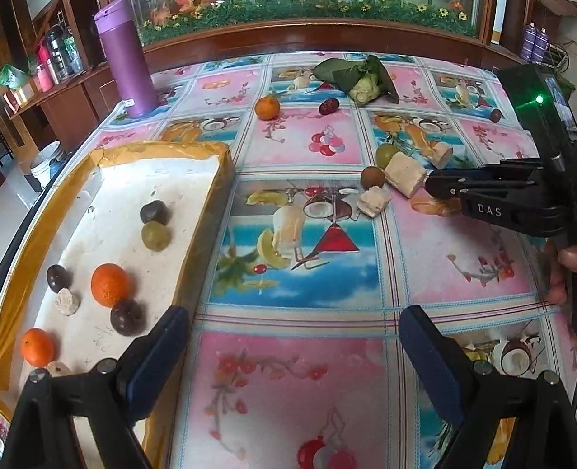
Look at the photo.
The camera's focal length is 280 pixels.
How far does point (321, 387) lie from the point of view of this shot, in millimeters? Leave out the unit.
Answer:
151
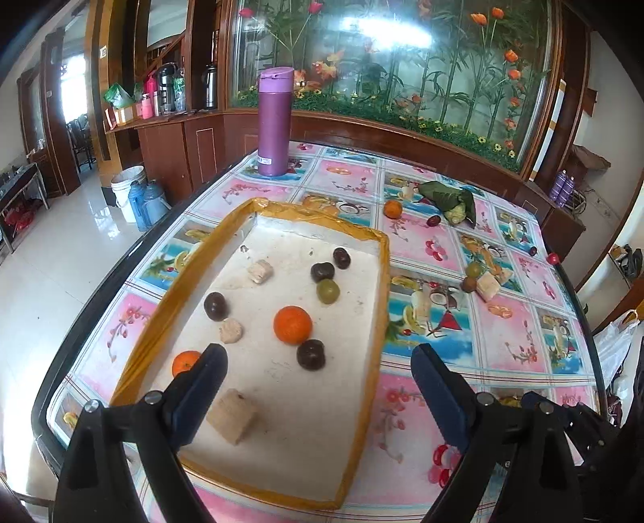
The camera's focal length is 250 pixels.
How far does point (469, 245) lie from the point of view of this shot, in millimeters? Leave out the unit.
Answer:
379
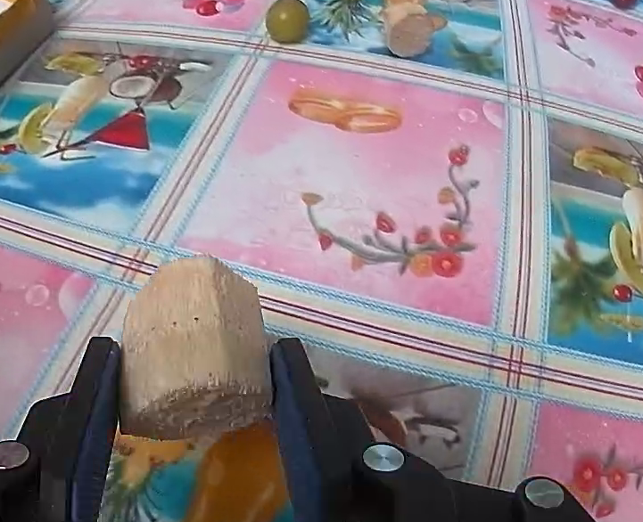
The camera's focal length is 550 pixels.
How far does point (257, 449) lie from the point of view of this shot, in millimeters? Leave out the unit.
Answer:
162
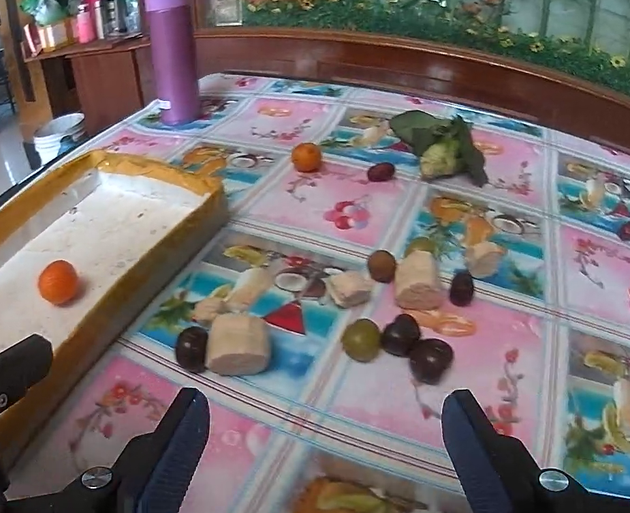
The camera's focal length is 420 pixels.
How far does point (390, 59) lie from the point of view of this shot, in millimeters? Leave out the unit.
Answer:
1205
